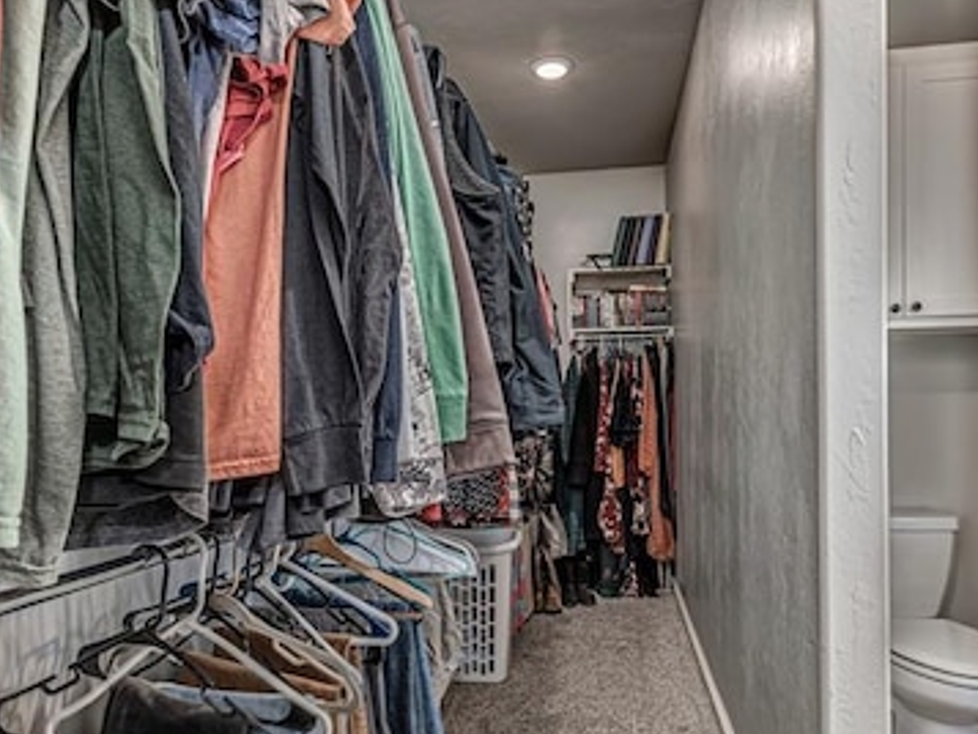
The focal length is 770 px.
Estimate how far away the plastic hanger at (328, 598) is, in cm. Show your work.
Endpoints: (275, 562), (387, 647)
True size ~ 25.4 cm
Size in pixels = sqrt((387 - 275)**2 + (647 - 562)**2) = 141 px
Depth = focal length * true size / size in pixels = 770 * 25.4 / 141 = 138.7 cm
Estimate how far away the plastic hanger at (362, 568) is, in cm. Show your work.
Endpoints: (308, 538), (436, 607)
True size ~ 29.7 cm
Size in pixels = sqrt((436 - 308)**2 + (607 - 538)**2) = 145 px
Depth = focal length * true size / size in pixels = 770 * 29.7 / 145 = 157.7 cm
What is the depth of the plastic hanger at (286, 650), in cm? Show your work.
Endpoints: (210, 609), (363, 693)
True size ~ 26.1 cm
Size in pixels = sqrt((363 - 210)**2 + (693 - 609)**2) = 175 px
Depth = focal length * true size / size in pixels = 770 * 26.1 / 175 = 114.8 cm
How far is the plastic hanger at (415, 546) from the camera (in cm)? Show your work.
Endpoints: (343, 529), (477, 572)
True size ~ 34.4 cm
Size in pixels = sqrt((477 - 343)**2 + (572 - 529)**2) = 141 px
Depth = focal length * true size / size in pixels = 770 * 34.4 / 141 = 187.9 cm
